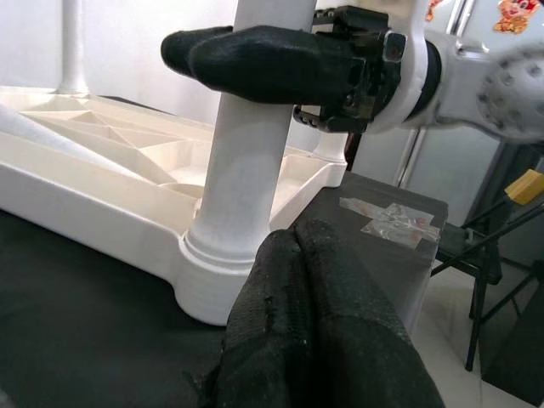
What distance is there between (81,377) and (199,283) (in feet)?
0.224

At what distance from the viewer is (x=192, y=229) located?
19.8 centimetres

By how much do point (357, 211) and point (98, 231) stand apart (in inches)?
12.94

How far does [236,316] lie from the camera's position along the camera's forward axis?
2.53 inches

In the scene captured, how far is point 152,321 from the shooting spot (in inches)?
7.69

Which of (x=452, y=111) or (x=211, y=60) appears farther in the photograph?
(x=452, y=111)

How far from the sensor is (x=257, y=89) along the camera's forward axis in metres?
0.140

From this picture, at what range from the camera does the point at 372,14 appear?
15.5cm

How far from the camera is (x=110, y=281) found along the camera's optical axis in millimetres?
217

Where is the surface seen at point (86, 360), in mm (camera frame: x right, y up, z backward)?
(-90, -75, -165)

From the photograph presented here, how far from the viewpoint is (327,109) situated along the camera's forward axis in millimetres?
161

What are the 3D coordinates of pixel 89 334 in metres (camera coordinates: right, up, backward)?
(-0.096, -0.068, -0.180)

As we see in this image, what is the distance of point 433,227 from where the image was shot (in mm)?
469

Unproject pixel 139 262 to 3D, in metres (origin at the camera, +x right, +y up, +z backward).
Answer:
(-0.086, -0.038, -0.222)

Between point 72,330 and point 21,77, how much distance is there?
2.066 ft

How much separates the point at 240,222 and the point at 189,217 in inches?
1.87

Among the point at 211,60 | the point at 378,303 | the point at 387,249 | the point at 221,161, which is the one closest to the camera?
the point at 378,303

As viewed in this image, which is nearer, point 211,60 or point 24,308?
point 211,60

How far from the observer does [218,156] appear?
178 mm

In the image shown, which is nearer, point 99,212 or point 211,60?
point 211,60

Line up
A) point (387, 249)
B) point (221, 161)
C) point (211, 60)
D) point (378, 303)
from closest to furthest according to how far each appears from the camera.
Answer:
1. point (378, 303)
2. point (211, 60)
3. point (221, 161)
4. point (387, 249)

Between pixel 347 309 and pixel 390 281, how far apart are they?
0.910 ft

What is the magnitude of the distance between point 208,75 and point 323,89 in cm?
4.8
